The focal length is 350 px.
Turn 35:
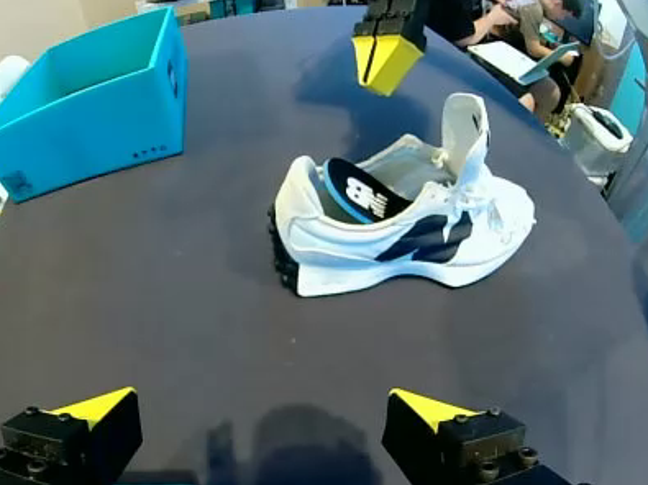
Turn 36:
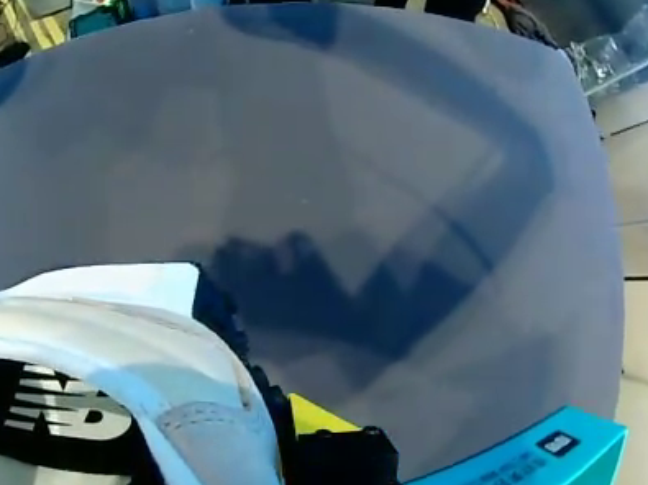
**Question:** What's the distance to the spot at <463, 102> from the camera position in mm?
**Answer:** 429 millimeters.

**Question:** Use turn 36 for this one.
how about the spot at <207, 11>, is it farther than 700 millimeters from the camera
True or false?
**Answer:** False.

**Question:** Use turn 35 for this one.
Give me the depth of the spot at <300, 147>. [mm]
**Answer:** 454 millimeters.

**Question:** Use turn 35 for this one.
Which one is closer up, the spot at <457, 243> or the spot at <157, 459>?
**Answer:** The spot at <157, 459>.

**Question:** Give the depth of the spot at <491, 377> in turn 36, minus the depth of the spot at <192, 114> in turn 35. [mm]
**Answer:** -110 millimeters.

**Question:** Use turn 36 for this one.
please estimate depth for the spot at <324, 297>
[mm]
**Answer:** 354 millimeters.

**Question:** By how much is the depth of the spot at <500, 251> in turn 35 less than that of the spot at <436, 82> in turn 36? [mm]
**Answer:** 102 millimeters.

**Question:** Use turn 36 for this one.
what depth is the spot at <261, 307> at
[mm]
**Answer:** 339 millimeters.

